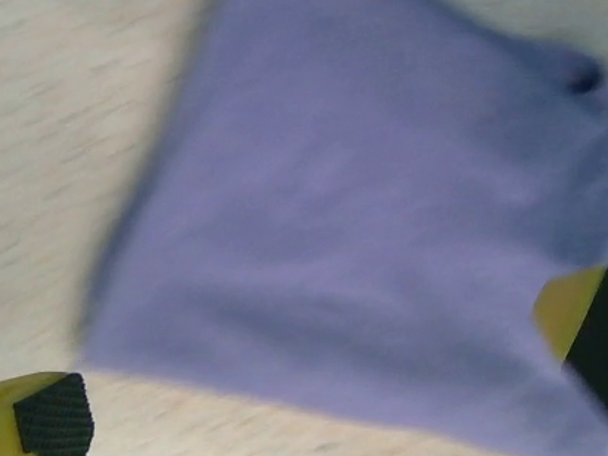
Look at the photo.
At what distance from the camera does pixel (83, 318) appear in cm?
Around 24.7 centimeters.
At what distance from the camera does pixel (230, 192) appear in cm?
Around 26.3 centimeters.
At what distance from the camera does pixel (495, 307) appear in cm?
Around 32.5 centimeters.
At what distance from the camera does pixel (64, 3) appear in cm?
Around 23.0 centimeters.
